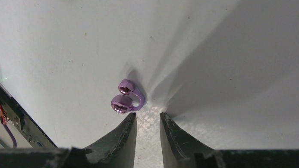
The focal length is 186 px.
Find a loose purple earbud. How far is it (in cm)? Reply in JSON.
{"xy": [126, 99], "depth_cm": 15.5}
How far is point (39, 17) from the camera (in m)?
0.187
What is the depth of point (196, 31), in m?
0.105
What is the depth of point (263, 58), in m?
0.093
